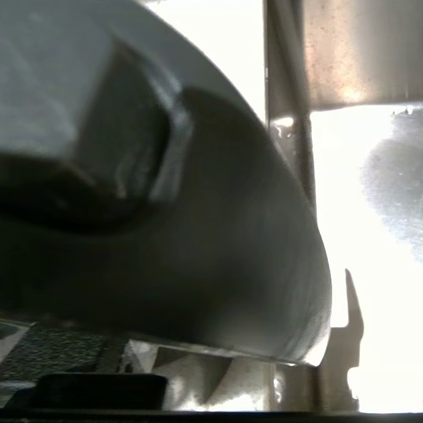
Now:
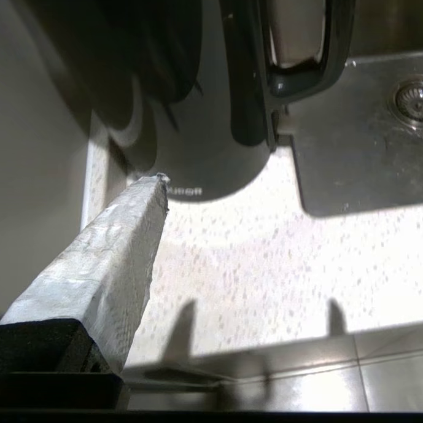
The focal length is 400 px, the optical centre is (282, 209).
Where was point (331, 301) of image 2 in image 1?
out of view
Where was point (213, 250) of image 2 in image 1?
out of view
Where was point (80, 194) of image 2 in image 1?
out of view
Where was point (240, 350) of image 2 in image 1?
out of view
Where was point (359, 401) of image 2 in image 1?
out of view
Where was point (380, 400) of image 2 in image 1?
out of view
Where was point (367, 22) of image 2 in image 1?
out of view
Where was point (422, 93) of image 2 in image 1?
out of view
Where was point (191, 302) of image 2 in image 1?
out of view
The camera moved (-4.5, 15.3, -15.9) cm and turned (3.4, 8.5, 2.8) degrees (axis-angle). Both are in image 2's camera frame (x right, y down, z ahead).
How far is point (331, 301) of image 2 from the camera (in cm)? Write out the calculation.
Match in image 1: out of view, so can't triangulate
Estimated depth ≈ 31.3 cm
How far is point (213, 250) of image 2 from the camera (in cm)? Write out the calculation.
Match in image 1: out of view, so can't triangulate
Estimated depth ≈ 33.1 cm
